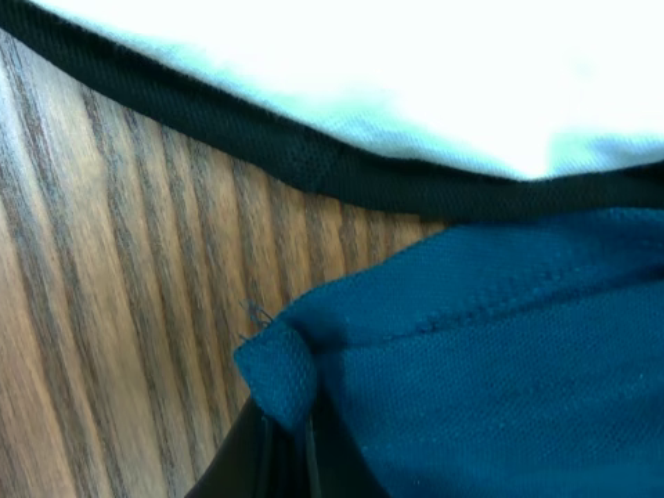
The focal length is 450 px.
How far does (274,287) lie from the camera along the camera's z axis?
3.73 inches

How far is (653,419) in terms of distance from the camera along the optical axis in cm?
11.2

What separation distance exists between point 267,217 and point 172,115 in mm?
27

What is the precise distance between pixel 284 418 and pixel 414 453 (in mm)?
42

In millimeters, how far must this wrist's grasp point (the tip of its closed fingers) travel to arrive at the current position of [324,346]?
15

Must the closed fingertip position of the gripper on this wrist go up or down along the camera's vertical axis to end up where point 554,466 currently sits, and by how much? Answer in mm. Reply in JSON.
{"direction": "down", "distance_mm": 19}

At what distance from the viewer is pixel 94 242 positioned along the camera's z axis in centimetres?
8.7

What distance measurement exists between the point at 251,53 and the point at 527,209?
0.062 metres

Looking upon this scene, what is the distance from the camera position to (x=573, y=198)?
9.5 cm

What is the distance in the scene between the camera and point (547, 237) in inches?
3.95

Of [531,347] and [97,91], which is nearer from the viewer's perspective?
[97,91]

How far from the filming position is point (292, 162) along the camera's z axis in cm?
8.2

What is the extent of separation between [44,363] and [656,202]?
5.16 inches

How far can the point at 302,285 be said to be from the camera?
0.314 feet

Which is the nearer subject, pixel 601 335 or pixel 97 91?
pixel 97 91

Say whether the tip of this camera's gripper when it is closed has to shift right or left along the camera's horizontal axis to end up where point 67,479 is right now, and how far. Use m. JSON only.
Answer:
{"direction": "left", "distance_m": 0.049}

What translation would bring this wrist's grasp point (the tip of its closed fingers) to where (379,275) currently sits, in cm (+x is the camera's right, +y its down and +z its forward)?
(1.9, -2.8, 0.2)

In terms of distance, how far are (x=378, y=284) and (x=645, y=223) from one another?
56mm

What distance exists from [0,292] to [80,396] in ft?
0.088

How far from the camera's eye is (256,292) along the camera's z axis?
0.094 m

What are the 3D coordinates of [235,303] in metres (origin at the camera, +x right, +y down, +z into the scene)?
(-0.020, 0.012, 0.094)

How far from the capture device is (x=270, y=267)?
0.308 feet

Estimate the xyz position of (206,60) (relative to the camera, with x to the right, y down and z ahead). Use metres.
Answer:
(-0.020, -0.030, 0.069)

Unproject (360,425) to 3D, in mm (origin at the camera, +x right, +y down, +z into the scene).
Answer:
(6, 39, 100)
